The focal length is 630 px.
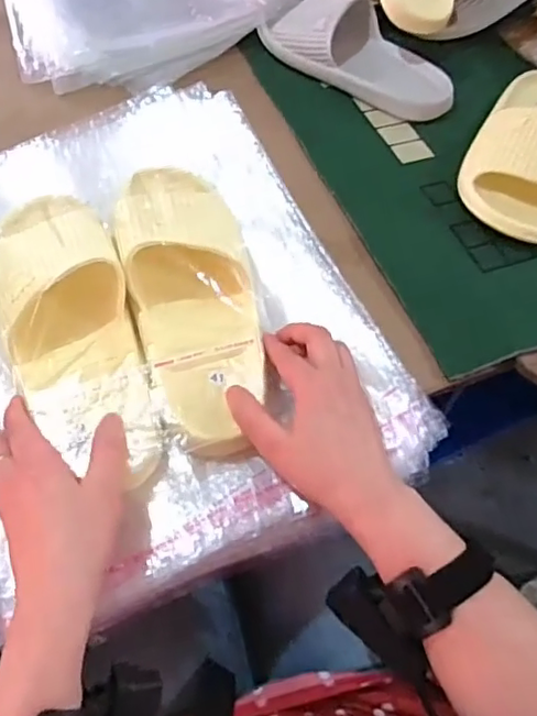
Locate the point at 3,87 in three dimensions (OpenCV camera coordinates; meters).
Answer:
(-0.331, -0.338, 0.738)

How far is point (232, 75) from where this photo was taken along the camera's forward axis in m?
0.754

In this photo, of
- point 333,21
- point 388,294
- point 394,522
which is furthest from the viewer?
point 333,21

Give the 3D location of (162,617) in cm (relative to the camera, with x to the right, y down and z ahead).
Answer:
(-9.0, 21.4, 54.0)

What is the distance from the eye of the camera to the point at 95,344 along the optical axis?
48.6cm

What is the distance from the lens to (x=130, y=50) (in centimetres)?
74.7

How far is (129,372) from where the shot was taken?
479 millimetres

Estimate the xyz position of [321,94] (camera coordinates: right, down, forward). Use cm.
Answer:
(6.3, -32.0, 74.4)

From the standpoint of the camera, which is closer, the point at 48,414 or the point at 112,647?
the point at 48,414

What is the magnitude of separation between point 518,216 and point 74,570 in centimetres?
49.7

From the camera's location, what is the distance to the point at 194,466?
1.546 feet

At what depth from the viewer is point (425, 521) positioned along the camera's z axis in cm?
42.8

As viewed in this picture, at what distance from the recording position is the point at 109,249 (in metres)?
0.481

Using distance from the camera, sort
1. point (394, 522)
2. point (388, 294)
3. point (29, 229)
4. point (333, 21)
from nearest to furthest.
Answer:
point (394, 522) < point (29, 229) < point (388, 294) < point (333, 21)

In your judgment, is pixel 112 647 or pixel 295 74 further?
pixel 295 74

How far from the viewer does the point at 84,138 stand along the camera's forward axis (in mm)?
581

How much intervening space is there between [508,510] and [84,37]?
1.160 m

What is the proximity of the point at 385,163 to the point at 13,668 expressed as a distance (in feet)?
1.883

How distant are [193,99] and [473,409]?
0.979 metres

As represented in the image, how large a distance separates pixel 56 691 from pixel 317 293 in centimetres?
34.2

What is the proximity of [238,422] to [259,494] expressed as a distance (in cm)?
5.3

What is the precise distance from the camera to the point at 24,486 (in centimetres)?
39.8

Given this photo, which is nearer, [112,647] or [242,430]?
[242,430]
